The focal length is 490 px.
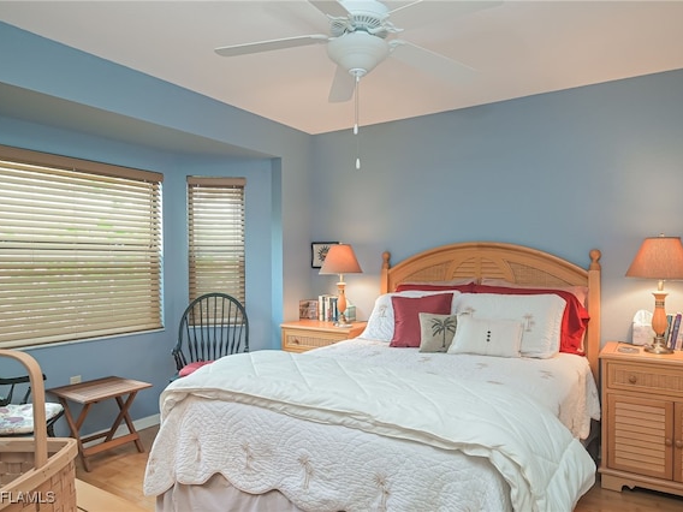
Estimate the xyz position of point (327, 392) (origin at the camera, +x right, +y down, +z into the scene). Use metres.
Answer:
(-0.06, 0.56, 2.01)

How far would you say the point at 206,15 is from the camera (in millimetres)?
2456

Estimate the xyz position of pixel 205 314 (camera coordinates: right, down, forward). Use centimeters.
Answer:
(-120, 51, 438)

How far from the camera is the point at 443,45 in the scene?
8.93 feet

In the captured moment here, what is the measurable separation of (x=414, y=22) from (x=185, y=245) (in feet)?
9.97

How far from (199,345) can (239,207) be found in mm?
1283

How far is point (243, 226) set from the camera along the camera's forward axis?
4511mm

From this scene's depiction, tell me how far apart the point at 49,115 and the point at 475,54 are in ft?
8.70

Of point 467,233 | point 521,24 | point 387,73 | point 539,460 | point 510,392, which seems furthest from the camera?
point 467,233

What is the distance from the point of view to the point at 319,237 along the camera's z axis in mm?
4751

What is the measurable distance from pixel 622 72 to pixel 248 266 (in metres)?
3.27

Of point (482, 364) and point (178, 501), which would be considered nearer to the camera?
point (178, 501)

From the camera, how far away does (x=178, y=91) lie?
3.46 meters

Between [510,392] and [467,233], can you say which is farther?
[467,233]

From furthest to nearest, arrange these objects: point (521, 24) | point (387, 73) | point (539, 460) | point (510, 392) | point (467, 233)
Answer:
point (467, 233)
point (387, 73)
point (521, 24)
point (510, 392)
point (539, 460)

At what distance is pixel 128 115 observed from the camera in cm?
316

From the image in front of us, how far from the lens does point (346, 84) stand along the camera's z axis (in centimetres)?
262

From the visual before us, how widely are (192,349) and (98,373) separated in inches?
32.2

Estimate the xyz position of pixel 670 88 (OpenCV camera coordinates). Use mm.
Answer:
(2120, -1081, 3106)

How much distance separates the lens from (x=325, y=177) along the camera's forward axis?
4.71 m

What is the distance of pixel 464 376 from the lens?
2.50 meters

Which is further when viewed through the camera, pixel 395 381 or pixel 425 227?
pixel 425 227

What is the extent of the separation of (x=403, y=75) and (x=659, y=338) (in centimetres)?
228
